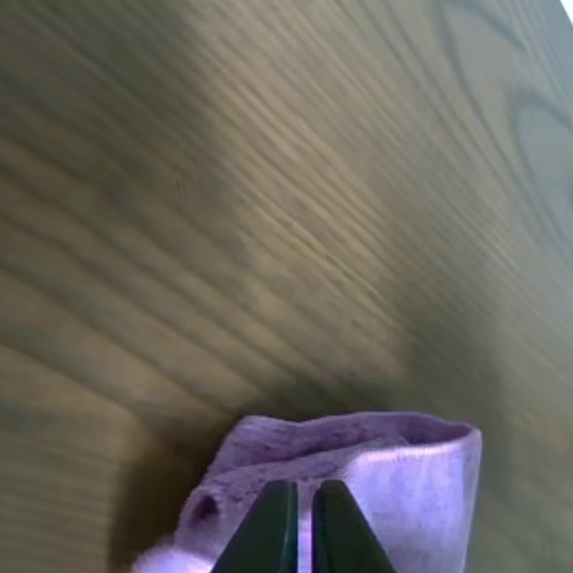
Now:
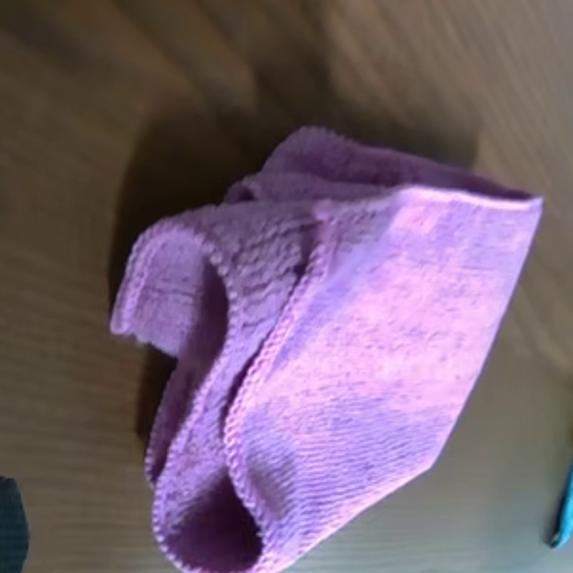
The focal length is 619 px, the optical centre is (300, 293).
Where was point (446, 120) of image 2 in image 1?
[377, 372]
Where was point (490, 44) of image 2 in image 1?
[406, 300]
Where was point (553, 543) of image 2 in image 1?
out of view
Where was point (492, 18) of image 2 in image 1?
[403, 279]
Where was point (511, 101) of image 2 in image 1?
[440, 338]
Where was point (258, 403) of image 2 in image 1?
out of view
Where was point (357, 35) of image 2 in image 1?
[273, 330]
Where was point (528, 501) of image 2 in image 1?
out of view
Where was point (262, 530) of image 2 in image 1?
out of view
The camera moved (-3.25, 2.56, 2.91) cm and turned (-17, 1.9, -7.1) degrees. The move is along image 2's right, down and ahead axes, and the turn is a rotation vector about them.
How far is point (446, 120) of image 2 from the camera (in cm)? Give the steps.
Same point in image 1: (377, 372)
Lens distortion: small
Corrected for the turn = (377, 372) rotated by (17, -1.9, 7.1) degrees = (358, 195)
Shift in x = 358 - 446 = -88 px
Pixels from centre = 358 - 300 = 58 px
Depth = (focal length × move right - pixels from centre × move ahead) / shift = (619 × (-3.25) - 58 × 2.91) / (-88) = (-2011.75 - 168.78) / (-88) = -2180.53 / (-88) = 24.8 cm
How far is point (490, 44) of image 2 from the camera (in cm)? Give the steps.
Same point in image 1: (406, 300)
Lens distortion: small
Corrected for the turn = (406, 300) rotated by (17, -1.9, 7.1) degrees = (399, 125)
Shift in x = 399 - 490 = -91 px
Pixels from centre = 399 - 300 = 99 px
Depth = (focal length × move right - pixels from centre × move ahead) / shift = (619 × (-3.25) - 99 × 2.91) / (-91) = (-2011.75 - 288.09) / (-91) = -2299.84 / (-91) = 25.3 cm
